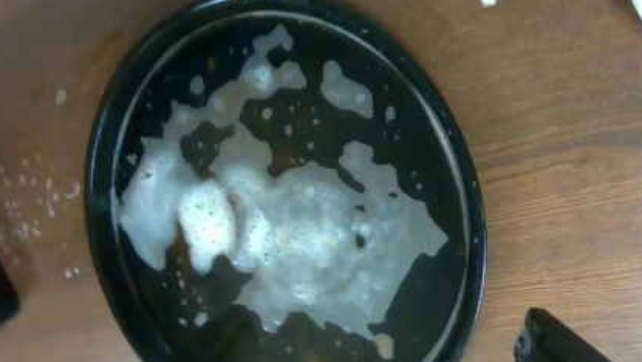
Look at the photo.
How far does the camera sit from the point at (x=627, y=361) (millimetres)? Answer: 304 mm.
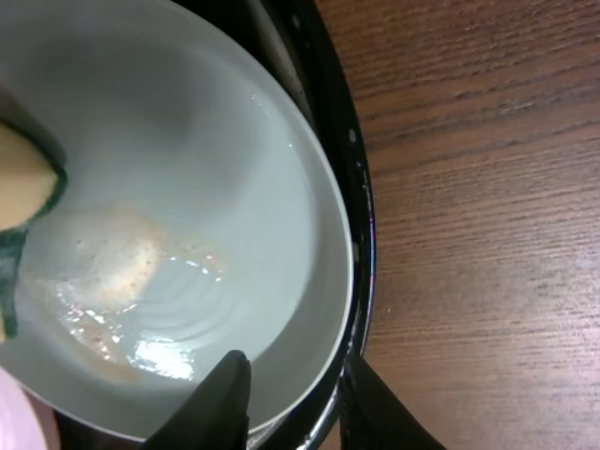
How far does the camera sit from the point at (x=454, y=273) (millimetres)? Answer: 156 mm.
